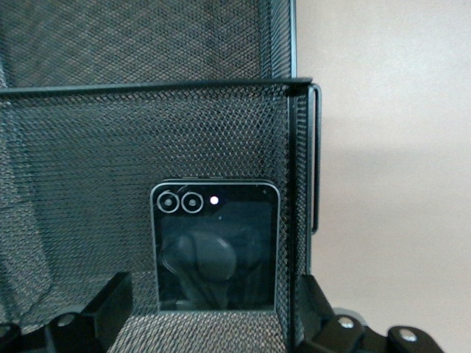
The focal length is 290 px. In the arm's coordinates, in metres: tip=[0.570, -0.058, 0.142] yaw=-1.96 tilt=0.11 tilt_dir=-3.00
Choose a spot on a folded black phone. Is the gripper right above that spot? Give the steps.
Folded black phone: at (215, 246)
Spot straight below the gripper: (218, 277)
Error right in the picture ~ -0.001 m
Error up in the picture ~ 0.020 m
Picture right, in the arm's axes = (cos(yaw), sin(yaw)) = (cos(-1.96), sin(-1.96)) = (-0.379, -0.925)
Picture up, in the arm's axes = (-sin(yaw), cos(yaw)) = (0.925, -0.379)
Move = error right * picture right + error up * picture up = -0.001 * (-0.379, -0.925) + 0.020 * (0.925, -0.379) = (0.019, -0.007) m
Target = tip + move = (0.570, -0.058) + (0.019, -0.007) = (0.589, -0.065) m
Length of the move = sqrt(0.019**2 + (-0.007)**2) = 0.02025 m
Lined up (within 0.02 m)? 0.02025 >= 0.02, so no
